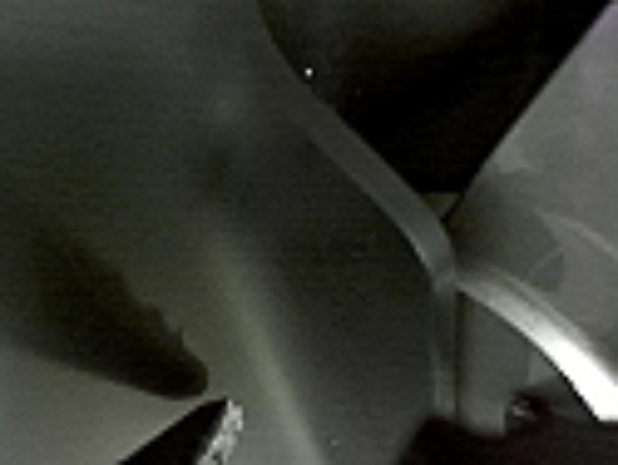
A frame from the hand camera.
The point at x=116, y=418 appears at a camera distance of 0.11 metres.
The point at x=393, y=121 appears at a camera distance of 0.19 metres.
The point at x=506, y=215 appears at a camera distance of 0.12 metres.
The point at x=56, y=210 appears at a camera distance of 0.09 metres.
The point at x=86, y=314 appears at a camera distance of 0.10 metres.
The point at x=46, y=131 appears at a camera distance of 0.09 metres.
